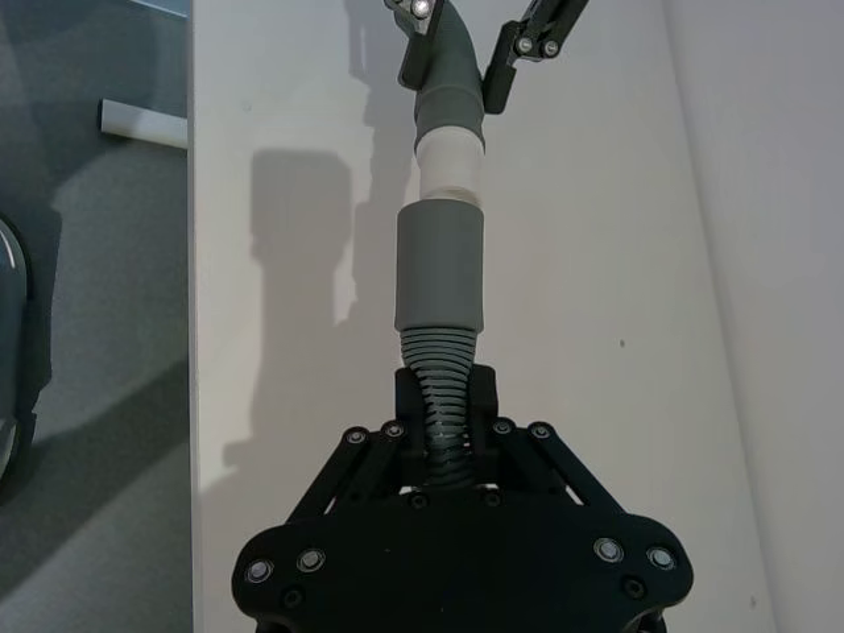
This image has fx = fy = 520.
breadth of the white-tip hose at (450, 152): 22 millimeters.
